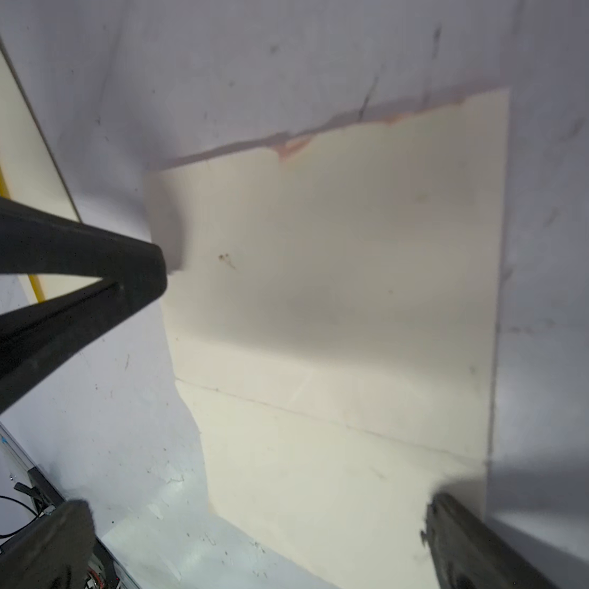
> Gripper needs to face the sheet at pixel (325, 267). What's the shift across and up/down?
right by 1.8 cm and up by 5.5 cm
> Distance from the jaw tips to the sheet at pixel (325, 267) along the approach axis?
2.8 cm
